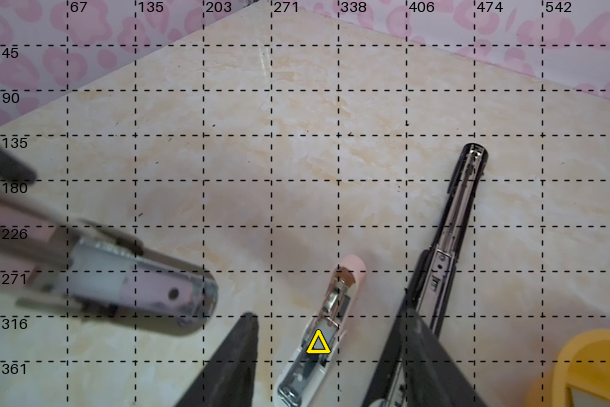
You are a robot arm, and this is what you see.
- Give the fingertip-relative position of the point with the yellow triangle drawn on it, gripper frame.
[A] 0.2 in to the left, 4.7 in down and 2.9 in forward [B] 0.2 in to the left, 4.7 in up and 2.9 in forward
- [A]
